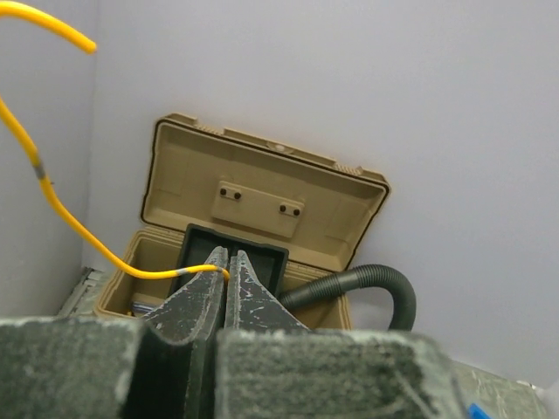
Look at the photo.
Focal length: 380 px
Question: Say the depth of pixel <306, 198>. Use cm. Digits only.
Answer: 75.3

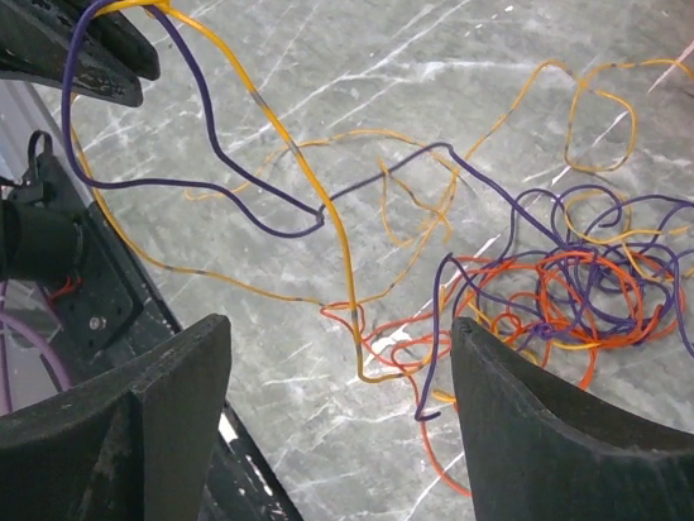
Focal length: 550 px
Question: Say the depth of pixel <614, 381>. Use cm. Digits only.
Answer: 28.9

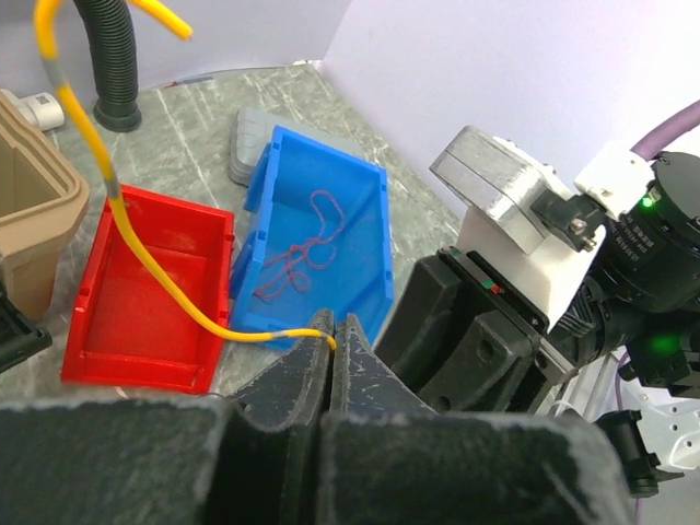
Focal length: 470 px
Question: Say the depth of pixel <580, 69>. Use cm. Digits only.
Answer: 66.3

